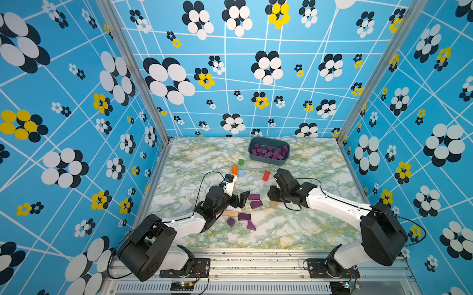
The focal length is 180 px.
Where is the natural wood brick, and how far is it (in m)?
(229, 213), 0.892 m
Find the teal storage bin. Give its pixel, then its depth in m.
(268, 151), 1.129 m
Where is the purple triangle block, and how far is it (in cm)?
(250, 226), 84.5 cm
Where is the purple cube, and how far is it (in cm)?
(231, 222), 86.3 cm
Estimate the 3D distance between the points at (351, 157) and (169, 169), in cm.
112.8
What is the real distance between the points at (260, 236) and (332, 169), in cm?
59.1
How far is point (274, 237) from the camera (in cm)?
83.5
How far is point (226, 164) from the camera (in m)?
1.101
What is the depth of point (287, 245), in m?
0.810
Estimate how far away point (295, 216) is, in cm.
89.4
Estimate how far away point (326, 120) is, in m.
1.132
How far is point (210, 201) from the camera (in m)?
0.664
